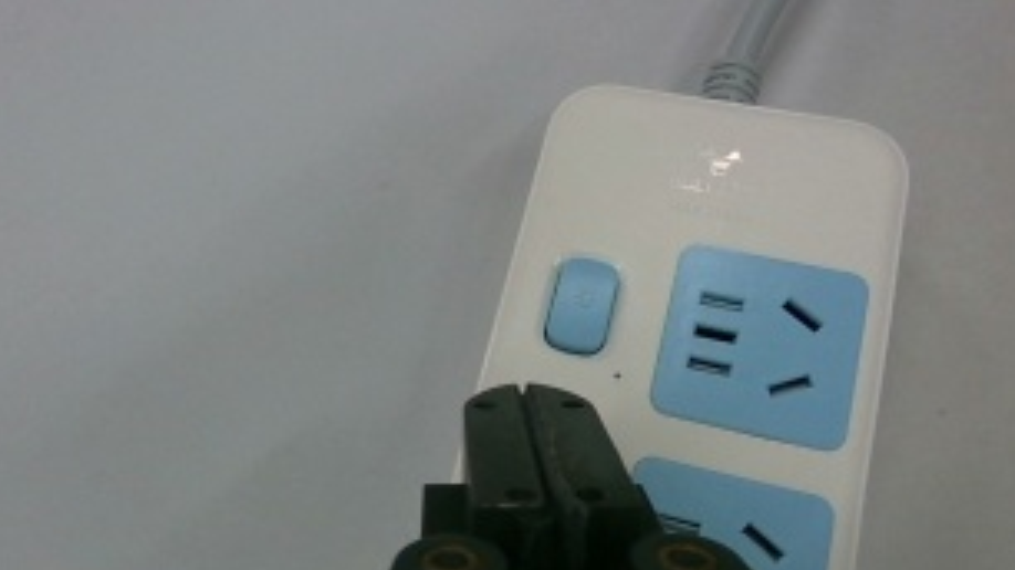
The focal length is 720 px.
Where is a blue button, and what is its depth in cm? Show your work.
Location: (588, 280)
Edges: (572, 353), (592, 259)
Size in pixels = √((592 - 572)² + (353 - 259)²) = 96 px
Actual size ≈ 1.9 cm
Distance = focal length × actual size / size in pixels = 720 × 1.9 / 96 = 14.2 cm
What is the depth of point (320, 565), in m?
0.162
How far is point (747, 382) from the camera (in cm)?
13.4
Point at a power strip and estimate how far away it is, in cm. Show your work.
Location: (694, 306)
Edges: (491, 334), (878, 393)
Size in pixels = √((878 - 491)² + (393 - 334)²) = 391 px
Actual size ≈ 7.3 cm
Distance = focal length × actual size / size in pixels = 720 × 7.3 / 391 = 13.4 cm
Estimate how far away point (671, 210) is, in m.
0.144
